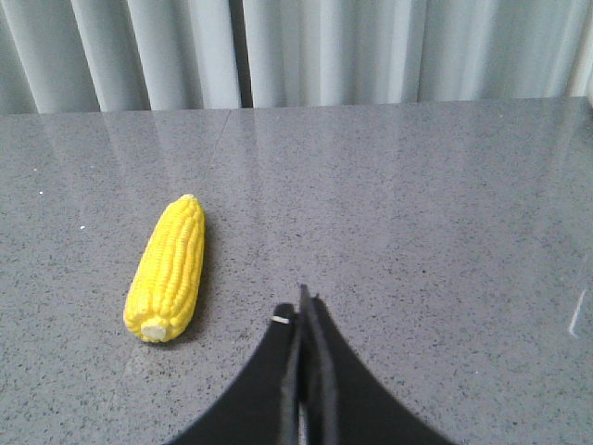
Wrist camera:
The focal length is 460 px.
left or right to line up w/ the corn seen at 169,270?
left

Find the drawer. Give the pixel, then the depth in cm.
I don't see any drawer in this image.

